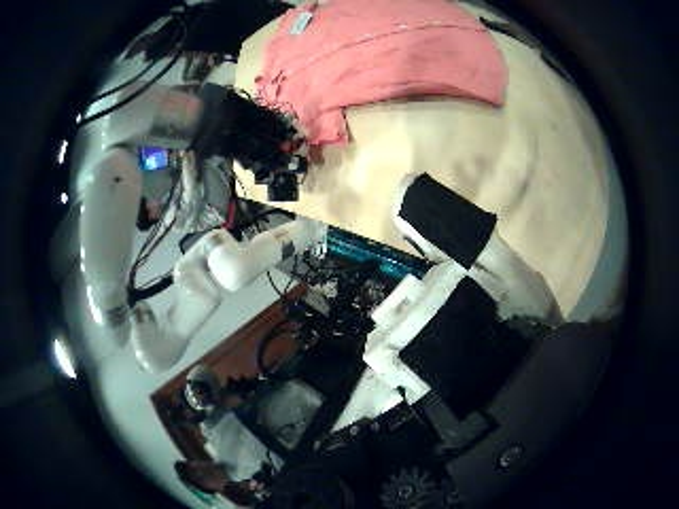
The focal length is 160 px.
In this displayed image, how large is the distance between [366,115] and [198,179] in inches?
54.55

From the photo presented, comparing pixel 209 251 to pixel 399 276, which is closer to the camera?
pixel 209 251

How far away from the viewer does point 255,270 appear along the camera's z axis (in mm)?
344

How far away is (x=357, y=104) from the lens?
0.248 meters

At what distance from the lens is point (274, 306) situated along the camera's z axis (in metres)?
1.717

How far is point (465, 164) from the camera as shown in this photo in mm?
199

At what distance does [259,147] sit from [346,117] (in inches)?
8.10

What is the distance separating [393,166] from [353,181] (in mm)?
95

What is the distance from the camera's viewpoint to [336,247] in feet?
1.679

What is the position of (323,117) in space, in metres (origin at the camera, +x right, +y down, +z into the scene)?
(-0.023, -0.300, 0.296)

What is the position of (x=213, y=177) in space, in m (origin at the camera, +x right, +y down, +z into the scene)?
(-0.986, -0.598, 1.034)

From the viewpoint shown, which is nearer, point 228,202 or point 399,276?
point 399,276

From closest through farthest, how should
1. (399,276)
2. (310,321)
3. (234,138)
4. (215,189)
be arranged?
(234,138) → (310,321) → (399,276) → (215,189)

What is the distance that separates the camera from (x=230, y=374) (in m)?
1.054

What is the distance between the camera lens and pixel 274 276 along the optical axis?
6.612 ft

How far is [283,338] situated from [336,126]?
1.852m

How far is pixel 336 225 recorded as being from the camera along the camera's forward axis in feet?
1.372

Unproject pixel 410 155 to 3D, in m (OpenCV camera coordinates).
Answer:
(0.141, -0.174, 0.249)

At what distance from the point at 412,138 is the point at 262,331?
6.101 ft

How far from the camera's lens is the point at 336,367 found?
0.574 meters

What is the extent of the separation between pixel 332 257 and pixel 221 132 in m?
0.462

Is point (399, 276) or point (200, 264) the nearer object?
point (200, 264)

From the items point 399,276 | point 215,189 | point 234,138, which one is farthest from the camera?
point 215,189
